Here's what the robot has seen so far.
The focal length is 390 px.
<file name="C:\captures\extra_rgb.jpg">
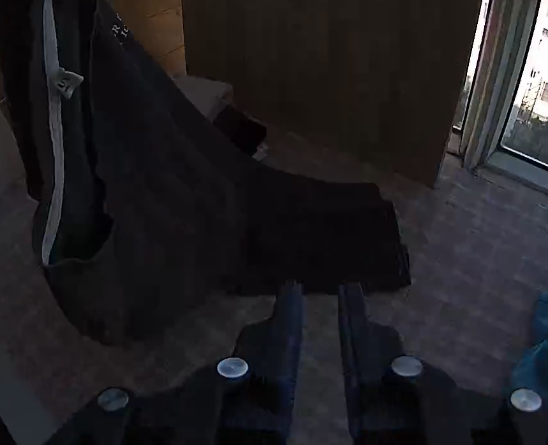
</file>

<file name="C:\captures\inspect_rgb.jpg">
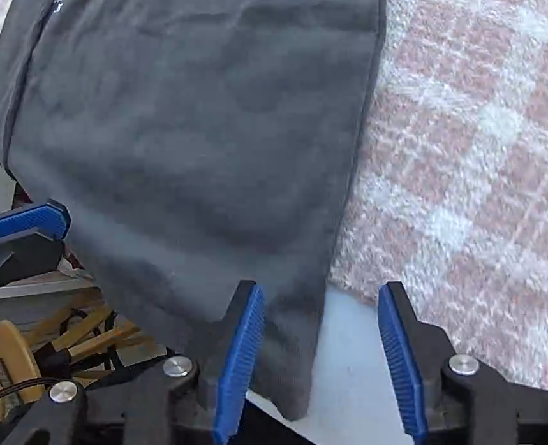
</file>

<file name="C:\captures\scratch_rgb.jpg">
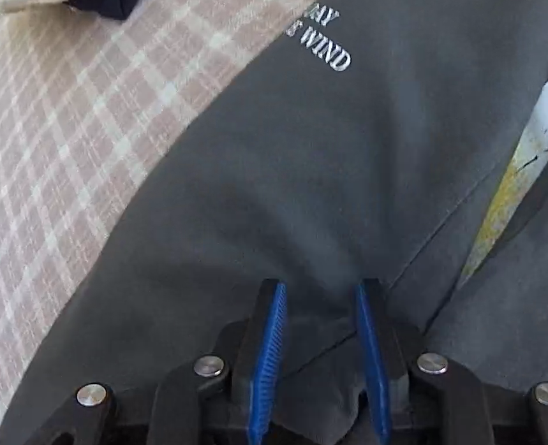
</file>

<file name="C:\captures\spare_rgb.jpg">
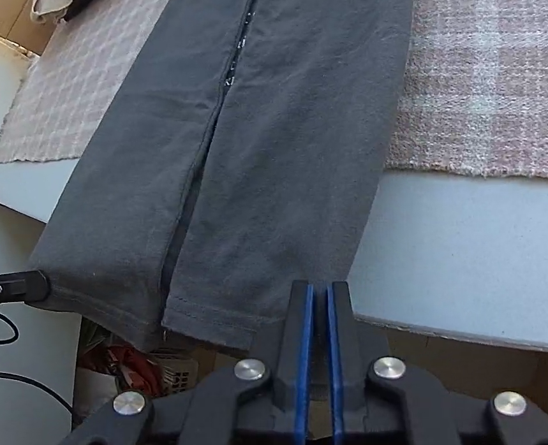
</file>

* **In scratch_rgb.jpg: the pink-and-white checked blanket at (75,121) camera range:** 22.0 centimetres.
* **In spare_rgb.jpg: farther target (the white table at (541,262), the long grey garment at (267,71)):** The long grey garment.
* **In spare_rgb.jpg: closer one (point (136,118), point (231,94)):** Point (231,94).
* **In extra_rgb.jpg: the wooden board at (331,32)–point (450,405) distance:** 54.8 centimetres.
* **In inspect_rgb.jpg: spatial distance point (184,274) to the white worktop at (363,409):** 8.3 centimetres.
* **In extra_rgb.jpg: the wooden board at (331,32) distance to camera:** 51.3 centimetres.
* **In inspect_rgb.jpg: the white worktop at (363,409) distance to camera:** 11.3 centimetres.
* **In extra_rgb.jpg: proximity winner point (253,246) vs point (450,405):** Point (450,405).
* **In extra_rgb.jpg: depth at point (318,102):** 60.6 centimetres.
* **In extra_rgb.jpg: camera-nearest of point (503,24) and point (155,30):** Point (503,24).
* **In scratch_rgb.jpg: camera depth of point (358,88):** 12.4 centimetres.
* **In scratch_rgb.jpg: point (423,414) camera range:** 6.4 centimetres.
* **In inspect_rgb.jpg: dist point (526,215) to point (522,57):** 4.5 centimetres.
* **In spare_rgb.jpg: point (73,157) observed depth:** 37.1 centimetres.
